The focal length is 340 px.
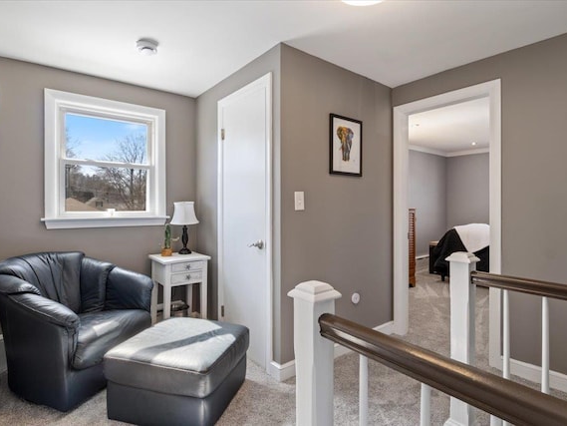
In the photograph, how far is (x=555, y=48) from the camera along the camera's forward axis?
7.58 ft

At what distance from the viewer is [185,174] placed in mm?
3443

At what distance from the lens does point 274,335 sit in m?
2.45

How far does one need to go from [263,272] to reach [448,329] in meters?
2.02

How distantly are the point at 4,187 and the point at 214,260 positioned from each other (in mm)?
1708

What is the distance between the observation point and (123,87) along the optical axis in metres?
3.05

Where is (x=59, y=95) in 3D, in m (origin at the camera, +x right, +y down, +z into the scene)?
(-1.80, -0.95, 2.72)

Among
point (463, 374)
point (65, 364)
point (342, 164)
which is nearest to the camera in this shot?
point (463, 374)

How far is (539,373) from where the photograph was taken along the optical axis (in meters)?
2.38

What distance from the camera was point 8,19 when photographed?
2032 mm

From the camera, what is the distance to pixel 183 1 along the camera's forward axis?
1873 mm

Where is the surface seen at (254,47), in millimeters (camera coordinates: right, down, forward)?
(-204, -1165, 2407)

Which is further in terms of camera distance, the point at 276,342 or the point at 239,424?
the point at 276,342

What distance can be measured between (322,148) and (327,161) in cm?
11

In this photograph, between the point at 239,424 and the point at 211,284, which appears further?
the point at 211,284

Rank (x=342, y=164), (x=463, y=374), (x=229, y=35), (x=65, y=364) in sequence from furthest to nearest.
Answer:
(x=342, y=164)
(x=229, y=35)
(x=65, y=364)
(x=463, y=374)

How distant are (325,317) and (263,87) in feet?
6.36

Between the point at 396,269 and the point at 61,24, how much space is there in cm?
319

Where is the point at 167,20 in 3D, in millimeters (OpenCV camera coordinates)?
(-700, -1163, 2057)

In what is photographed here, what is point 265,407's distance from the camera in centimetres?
203

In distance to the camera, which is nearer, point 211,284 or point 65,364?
point 65,364

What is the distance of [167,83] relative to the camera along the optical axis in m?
3.08

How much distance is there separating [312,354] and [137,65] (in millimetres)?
2617
